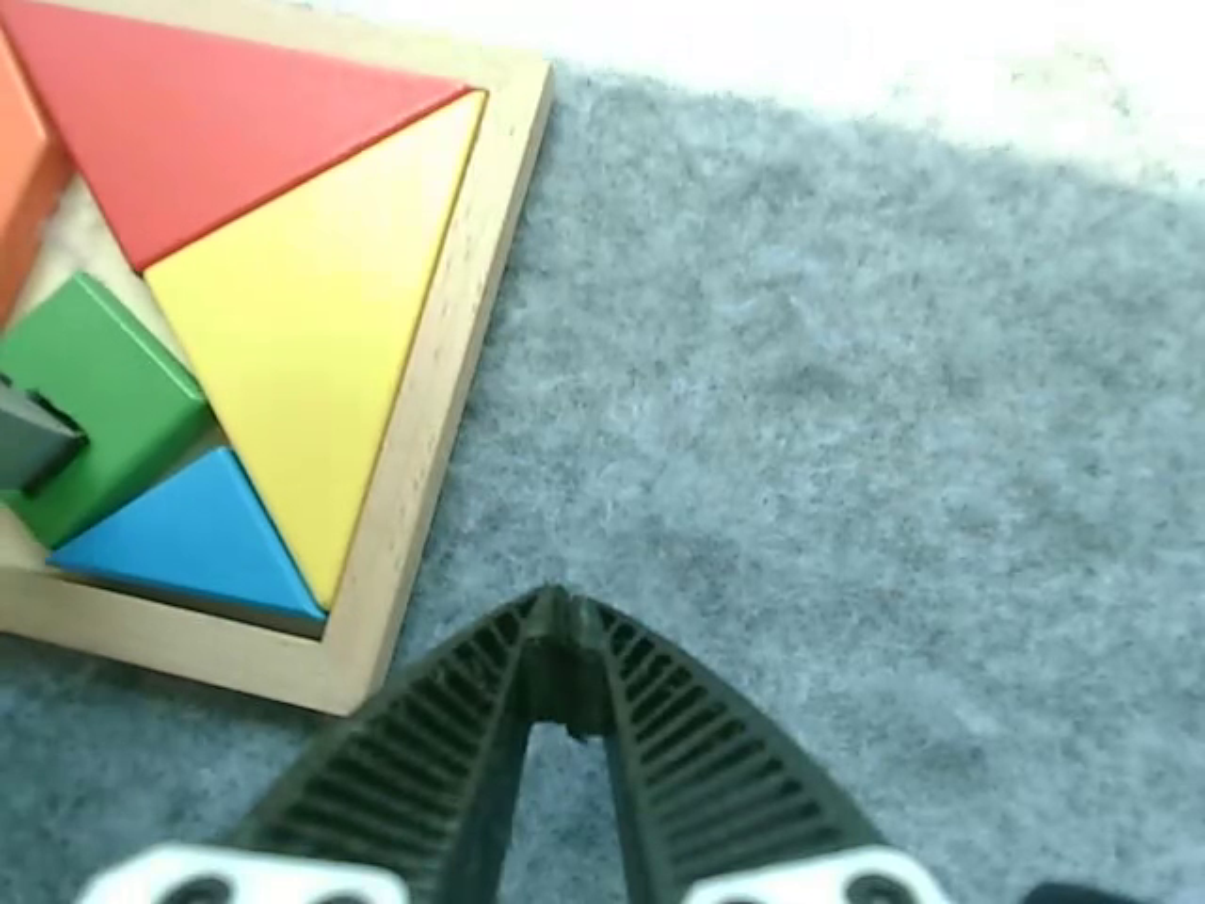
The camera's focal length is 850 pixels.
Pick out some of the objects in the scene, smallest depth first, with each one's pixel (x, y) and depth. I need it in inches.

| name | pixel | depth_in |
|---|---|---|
| blue triangle block | [204, 530] | 5.2 |
| green block | [138, 409] | 5.4 |
| wooden puzzle tray | [317, 334] | 5.5 |
| yellow triangle block | [296, 319] | 5.5 |
| orange block | [34, 168] | 5.8 |
| red triangle block | [177, 134] | 5.8 |

